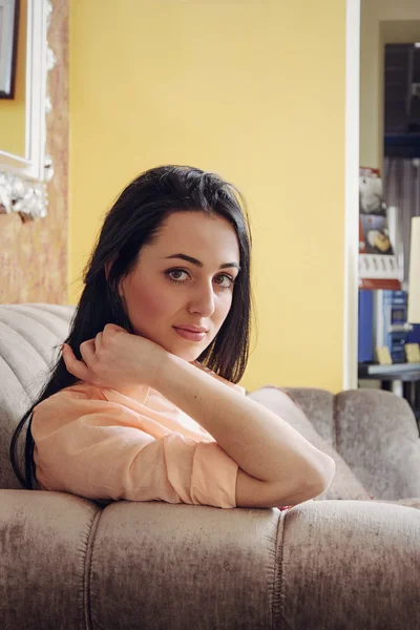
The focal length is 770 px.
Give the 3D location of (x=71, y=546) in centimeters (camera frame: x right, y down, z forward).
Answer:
(-16, 27, 88)

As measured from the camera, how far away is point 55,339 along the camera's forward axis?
1725 millimetres

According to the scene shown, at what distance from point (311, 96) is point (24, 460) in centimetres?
211

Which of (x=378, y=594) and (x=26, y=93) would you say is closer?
(x=378, y=594)

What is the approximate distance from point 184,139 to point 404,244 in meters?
6.94

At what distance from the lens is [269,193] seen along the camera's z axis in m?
2.95

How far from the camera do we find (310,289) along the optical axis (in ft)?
9.67

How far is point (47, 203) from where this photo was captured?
2.62 meters

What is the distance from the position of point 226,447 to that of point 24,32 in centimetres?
175

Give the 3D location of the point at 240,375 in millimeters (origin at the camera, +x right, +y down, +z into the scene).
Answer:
(54, 105, 1331)

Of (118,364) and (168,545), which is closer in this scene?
(168,545)

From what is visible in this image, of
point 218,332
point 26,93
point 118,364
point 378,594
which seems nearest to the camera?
point 378,594

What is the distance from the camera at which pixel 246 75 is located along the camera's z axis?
9.66 ft

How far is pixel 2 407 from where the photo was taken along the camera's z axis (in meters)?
1.27

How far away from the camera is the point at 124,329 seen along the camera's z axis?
3.70 ft

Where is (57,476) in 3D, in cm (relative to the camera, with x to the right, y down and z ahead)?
(-20, 21, 102)

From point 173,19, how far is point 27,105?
2.98 feet

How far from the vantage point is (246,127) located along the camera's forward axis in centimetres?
295

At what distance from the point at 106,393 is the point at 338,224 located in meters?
2.00

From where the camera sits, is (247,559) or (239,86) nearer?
(247,559)

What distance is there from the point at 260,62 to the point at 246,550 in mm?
2429

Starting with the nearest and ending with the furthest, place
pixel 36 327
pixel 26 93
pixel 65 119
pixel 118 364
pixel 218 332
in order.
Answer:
pixel 118 364, pixel 218 332, pixel 36 327, pixel 26 93, pixel 65 119

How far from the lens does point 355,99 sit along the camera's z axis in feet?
10.0
